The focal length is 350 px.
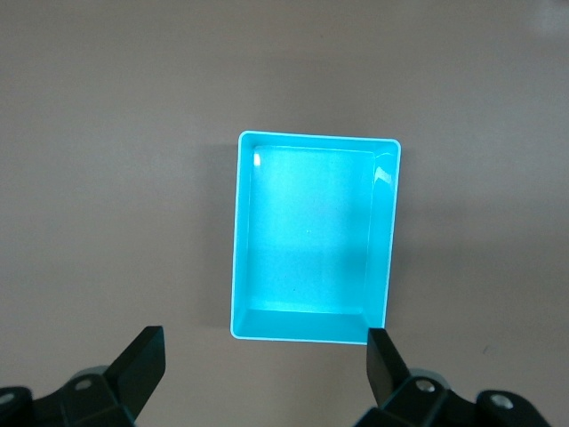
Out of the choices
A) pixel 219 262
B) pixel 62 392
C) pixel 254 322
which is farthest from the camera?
pixel 219 262

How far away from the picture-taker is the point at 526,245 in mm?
638

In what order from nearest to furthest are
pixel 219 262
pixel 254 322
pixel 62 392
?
pixel 62 392
pixel 254 322
pixel 219 262

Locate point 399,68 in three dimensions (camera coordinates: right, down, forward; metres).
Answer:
(0.197, -0.261, 0.602)

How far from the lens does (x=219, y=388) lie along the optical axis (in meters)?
0.654

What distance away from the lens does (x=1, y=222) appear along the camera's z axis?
0.614 m

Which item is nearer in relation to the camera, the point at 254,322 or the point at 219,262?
the point at 254,322

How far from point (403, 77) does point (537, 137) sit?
0.883 ft

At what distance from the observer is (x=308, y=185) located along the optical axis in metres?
0.620

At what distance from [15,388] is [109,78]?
2.010ft

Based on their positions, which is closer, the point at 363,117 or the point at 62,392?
the point at 62,392

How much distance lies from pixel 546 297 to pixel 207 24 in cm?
79.6

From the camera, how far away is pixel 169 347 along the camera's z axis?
644mm

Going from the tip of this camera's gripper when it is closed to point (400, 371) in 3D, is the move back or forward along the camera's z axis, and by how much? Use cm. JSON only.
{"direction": "back", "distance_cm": 4.9}

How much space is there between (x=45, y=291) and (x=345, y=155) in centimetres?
60.2

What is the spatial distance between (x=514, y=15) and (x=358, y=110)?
31.6 centimetres

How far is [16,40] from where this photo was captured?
0.585 metres

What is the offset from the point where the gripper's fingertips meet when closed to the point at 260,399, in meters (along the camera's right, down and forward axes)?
(-0.040, 0.288, 0.494)

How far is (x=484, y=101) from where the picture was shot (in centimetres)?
61.0

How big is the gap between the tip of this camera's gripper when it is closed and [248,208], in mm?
458

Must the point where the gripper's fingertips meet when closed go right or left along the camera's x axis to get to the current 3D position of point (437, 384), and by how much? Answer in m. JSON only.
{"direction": "right", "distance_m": 0.058}

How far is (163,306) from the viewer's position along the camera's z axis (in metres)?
0.636

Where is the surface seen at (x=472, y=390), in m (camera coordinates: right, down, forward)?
(0.361, 0.336, 0.664)

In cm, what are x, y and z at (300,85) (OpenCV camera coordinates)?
(2.2, -23.0, 60.1)

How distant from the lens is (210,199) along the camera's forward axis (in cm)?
61.8

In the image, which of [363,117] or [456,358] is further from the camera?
[456,358]

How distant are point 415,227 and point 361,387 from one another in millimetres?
324
